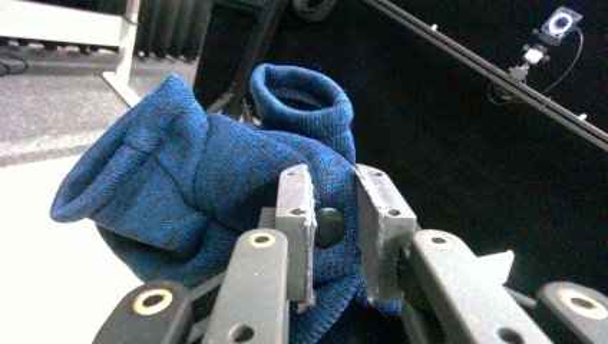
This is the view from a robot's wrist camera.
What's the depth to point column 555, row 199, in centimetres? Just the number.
110.1
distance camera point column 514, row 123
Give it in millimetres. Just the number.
1110
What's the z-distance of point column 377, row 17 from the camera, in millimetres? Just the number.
1281
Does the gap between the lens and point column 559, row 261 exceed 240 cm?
no
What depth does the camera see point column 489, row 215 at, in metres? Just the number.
1.227
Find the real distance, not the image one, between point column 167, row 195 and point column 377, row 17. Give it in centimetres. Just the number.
136.1
